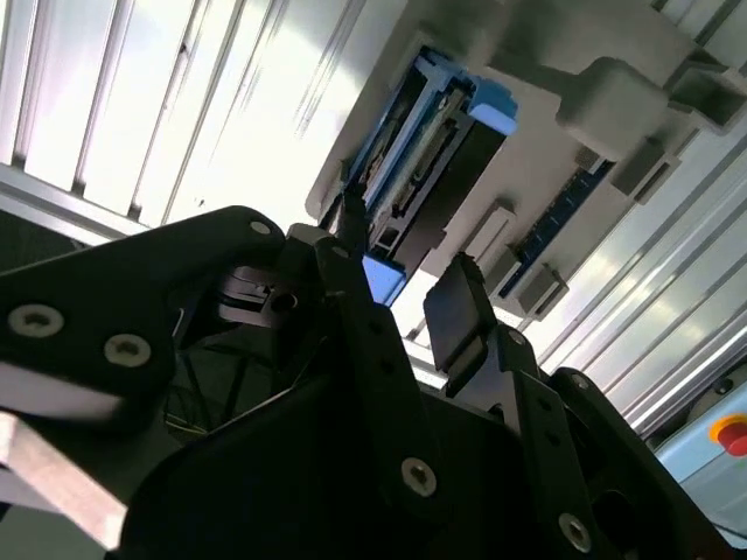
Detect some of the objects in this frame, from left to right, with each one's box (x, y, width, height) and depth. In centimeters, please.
- blue and black module: [342, 49, 175, 232], 16.3 cm
- dark blue connector strip: [500, 161, 114, 137], 31.2 cm
- red emergency stop button: [710, 414, 37, 43], 40.2 cm

